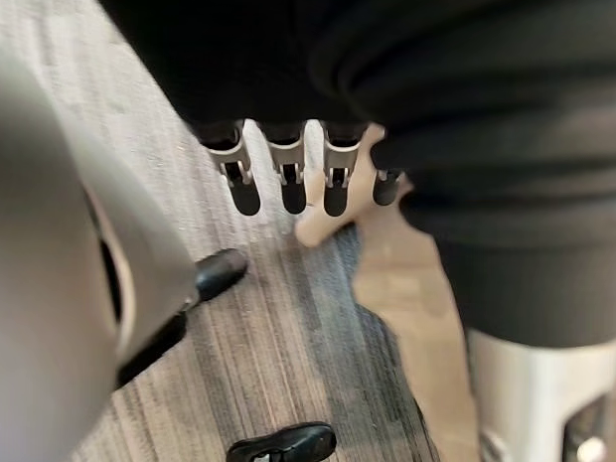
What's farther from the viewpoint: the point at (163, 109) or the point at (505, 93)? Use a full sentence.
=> Comparing the point at (163, 109) with the point at (505, 93), the object at greater depth is the point at (163, 109).
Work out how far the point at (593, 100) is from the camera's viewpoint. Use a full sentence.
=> The camera sees the point at (593, 100) at a depth of 43mm.
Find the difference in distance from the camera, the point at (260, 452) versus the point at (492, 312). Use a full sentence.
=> The additional distance from the camera to the point at (260, 452), beyond the point at (492, 312), is 437mm.
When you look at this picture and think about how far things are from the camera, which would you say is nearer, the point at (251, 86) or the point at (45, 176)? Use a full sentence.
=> Of the point at (251, 86) and the point at (45, 176), the one in front from the camera's view is the point at (251, 86).
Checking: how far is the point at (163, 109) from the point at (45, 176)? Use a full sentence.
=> Measured in 3D, the distance from the point at (163, 109) to the point at (45, 176) is 513mm.
